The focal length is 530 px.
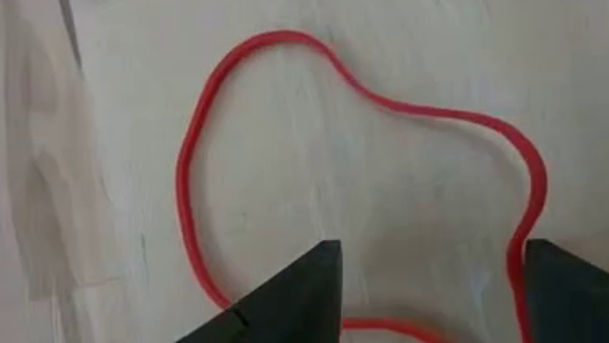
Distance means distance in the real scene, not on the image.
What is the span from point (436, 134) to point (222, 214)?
0.175ft

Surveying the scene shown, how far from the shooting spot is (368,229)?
4.71 inches

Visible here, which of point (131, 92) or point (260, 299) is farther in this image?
point (131, 92)

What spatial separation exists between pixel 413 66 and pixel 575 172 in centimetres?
4.3

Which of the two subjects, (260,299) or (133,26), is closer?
(260,299)

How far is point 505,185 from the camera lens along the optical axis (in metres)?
0.112

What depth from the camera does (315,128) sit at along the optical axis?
0.124m

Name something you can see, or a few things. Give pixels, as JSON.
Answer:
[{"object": "red rubber band", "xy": [348, 133]}]

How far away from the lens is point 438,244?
11.5 centimetres

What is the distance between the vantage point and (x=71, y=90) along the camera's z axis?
0.140 m

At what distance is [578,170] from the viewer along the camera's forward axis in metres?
0.108

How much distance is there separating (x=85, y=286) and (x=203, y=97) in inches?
2.14

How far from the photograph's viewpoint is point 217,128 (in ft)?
0.426

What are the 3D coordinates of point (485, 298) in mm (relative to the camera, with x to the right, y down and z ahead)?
(40, 28, 112)

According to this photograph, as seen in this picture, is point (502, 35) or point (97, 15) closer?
point (502, 35)

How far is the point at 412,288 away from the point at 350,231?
19 millimetres

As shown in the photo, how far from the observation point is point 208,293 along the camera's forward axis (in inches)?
5.07

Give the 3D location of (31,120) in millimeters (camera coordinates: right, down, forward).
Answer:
(-67, -13, 142)
